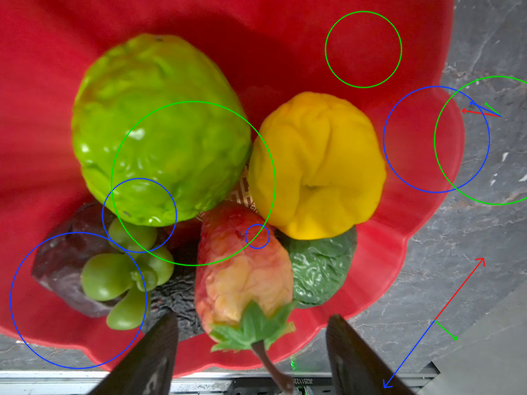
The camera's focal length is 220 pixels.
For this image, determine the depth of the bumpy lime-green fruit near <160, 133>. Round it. That's 7 cm.
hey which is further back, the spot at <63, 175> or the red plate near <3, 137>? Probably the spot at <63, 175>.
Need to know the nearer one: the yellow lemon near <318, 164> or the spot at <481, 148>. The yellow lemon near <318, 164> is nearer.
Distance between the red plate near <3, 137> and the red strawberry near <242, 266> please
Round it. Around 11 cm, point to point.
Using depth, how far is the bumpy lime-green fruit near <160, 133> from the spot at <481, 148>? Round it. It's about 25 cm.
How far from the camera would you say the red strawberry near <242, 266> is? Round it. Estimated at 9 cm.
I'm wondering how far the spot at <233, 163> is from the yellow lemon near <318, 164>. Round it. Approximately 3 cm.
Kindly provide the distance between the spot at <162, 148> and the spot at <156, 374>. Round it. About 7 cm, straight-line.
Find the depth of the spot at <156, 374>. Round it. It's 7 cm away.
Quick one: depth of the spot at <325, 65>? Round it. It's 12 cm away.
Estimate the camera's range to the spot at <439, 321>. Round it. The depth is 34 cm.
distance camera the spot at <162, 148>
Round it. Roughly 7 cm.
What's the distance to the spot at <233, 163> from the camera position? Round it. About 9 cm from the camera.
